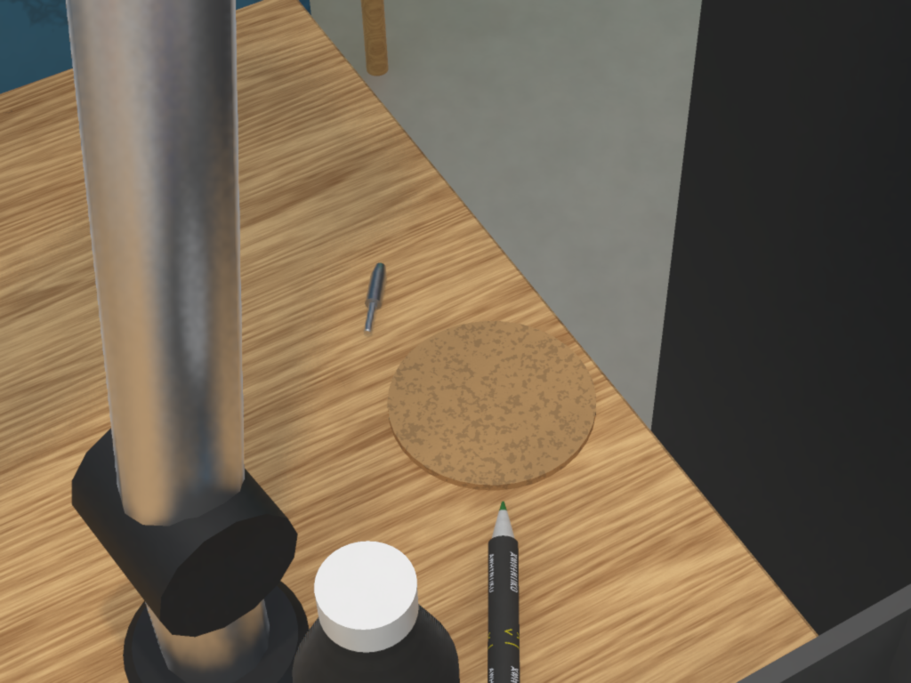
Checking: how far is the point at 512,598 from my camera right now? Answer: ~644 mm
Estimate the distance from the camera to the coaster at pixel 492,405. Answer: ~717 mm
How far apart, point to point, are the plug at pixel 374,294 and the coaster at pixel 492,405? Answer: ~84 mm
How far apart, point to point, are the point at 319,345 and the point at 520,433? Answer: ~108 mm
